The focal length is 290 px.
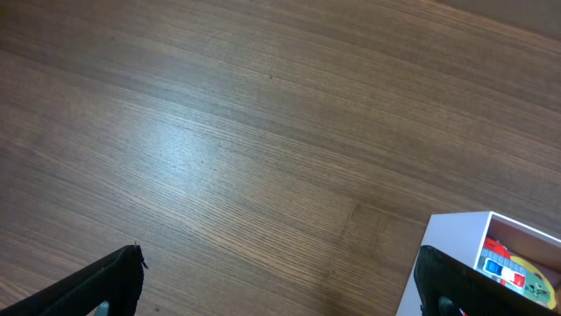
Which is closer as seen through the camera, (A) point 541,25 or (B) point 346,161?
(B) point 346,161

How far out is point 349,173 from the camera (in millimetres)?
317

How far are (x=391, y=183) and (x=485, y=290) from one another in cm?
25.9

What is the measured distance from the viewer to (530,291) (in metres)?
0.221

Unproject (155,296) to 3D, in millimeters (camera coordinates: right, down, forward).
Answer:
(-130, 142, 291)

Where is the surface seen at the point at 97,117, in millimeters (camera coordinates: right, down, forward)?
(-222, -50, 340)

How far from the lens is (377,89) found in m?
0.340

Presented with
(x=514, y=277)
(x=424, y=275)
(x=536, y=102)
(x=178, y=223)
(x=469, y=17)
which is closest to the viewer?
(x=424, y=275)

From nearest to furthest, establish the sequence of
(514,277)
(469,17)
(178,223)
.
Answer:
(514,277) < (178,223) < (469,17)

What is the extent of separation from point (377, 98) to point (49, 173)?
0.391 metres

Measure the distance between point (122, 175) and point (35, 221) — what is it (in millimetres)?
105

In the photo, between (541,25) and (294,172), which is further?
(541,25)

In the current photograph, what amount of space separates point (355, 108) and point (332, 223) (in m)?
0.136

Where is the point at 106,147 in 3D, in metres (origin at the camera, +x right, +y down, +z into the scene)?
(-0.205, -0.012, 0.330)

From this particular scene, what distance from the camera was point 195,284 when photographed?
0.961 feet

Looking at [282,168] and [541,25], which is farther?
[541,25]

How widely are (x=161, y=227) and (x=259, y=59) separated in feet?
0.748

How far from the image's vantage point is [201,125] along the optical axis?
0.334m

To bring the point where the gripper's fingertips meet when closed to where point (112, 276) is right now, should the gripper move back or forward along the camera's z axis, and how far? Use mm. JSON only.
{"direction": "back", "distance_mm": 17}

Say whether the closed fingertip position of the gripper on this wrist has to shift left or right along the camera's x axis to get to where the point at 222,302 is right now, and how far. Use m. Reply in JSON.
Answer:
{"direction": "left", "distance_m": 0.060}

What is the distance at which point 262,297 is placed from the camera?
0.948 feet

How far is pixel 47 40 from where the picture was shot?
0.368 metres

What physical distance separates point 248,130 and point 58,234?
0.237m

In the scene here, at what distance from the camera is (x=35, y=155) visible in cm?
33.0

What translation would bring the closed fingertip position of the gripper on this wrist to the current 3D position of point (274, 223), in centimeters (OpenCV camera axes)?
(-0.6, 3.6, 21.1)

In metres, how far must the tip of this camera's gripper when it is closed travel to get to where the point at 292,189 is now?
0.220

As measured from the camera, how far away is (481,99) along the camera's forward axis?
33.3cm
